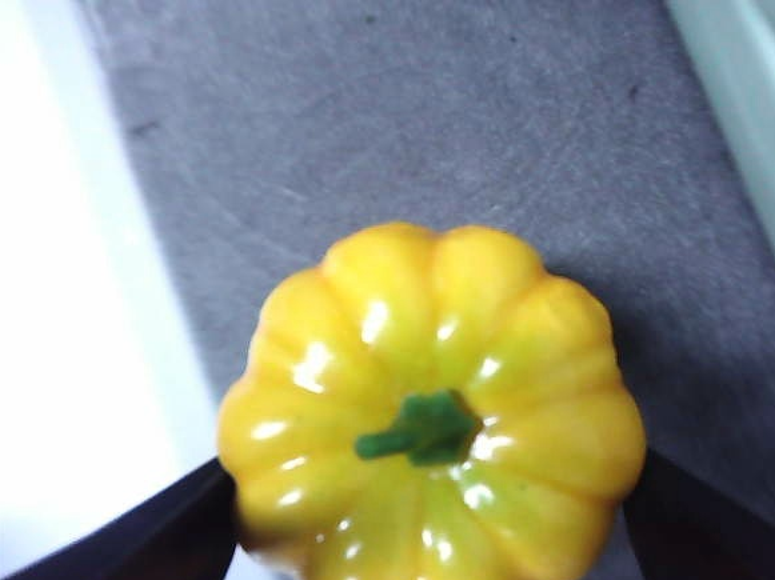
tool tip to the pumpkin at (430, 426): 0.03 metres.
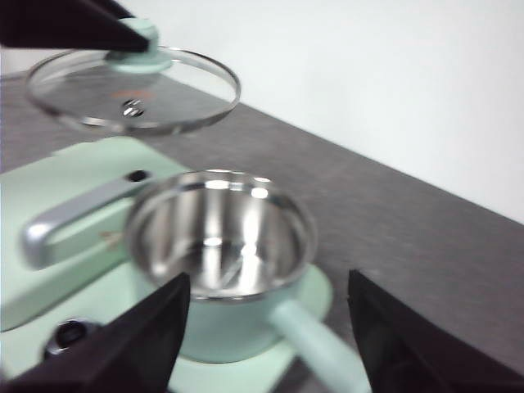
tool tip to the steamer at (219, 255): 0.26 metres.
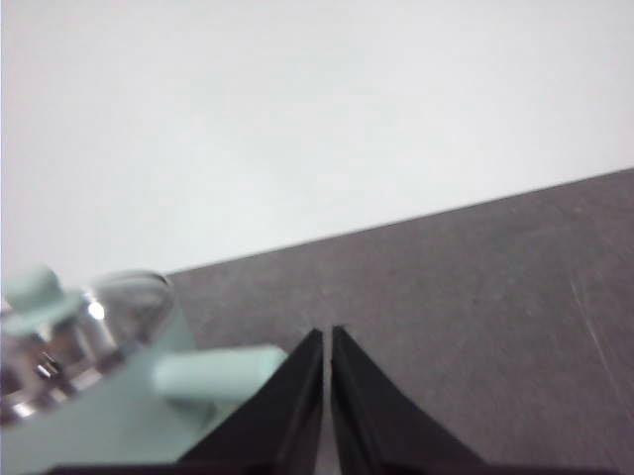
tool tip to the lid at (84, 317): 0.25 metres.
